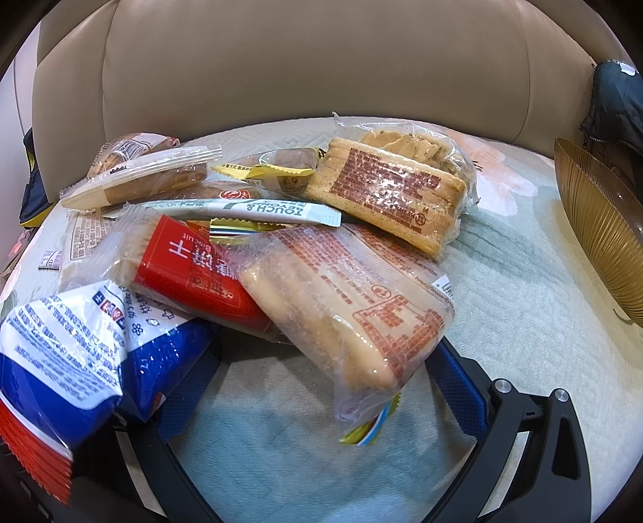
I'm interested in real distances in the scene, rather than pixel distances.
The direct distance between point column 502, row 198 and point column 240, row 193 works out to 22.0 centimetres.
Point column 251, row 255 appears at a camera distance of 7.9 centimetres.
From where the picture was taken, point column 180, row 264 is about 6.4 centimetres away.
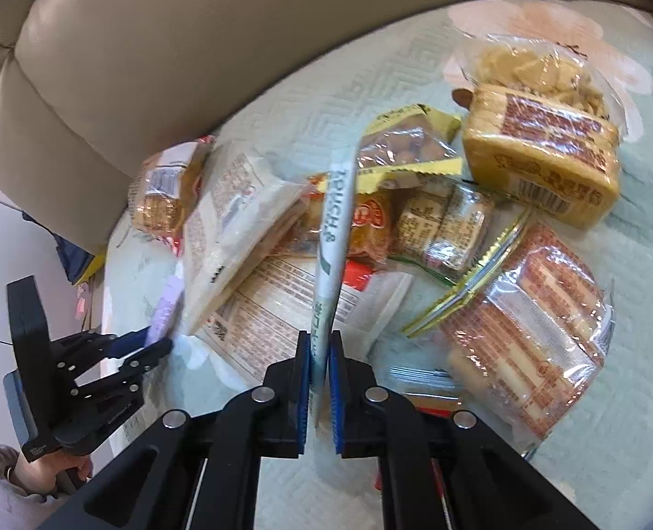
The direct distance between point column 450, row 481 and point column 82, row 220 works out to 54.6 centimetres.
Point column 129, row 381 appears at a camera distance of 16.5 centimetres.
From where the picture was taken, point column 159, row 358 is about 19.9 centimetres away.
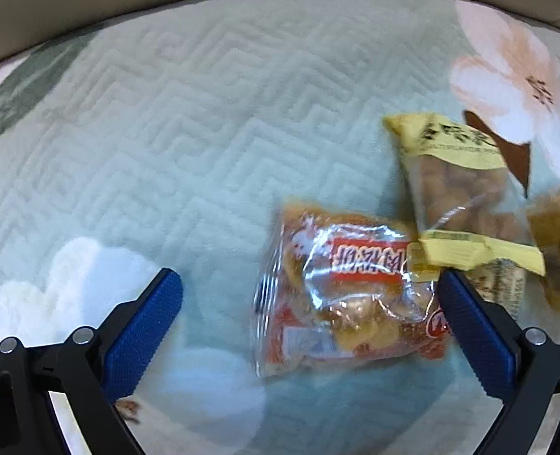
The direct distance between point column 559, row 235 and point column 351, row 111 works out to 11.5 centimetres.
Point column 183, row 139 appears at a camera distance of 11.0 centimetres.
From where the picture was taken, point column 257, row 133 is about 11.2 centimetres away.
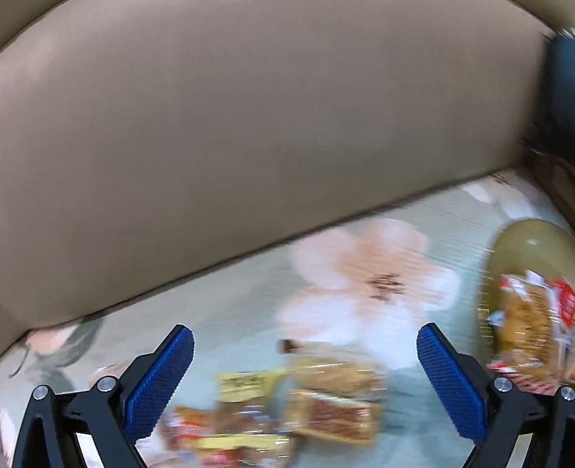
The direct distance between point column 504, row 104 and point column 286, row 186 works out to 31.7 centimetres.
Point column 269, row 266 appears at a camera distance of 28.3 centimetres.
From where the picture was taken, point column 286, row 186 is about 25.9 centimetres away.
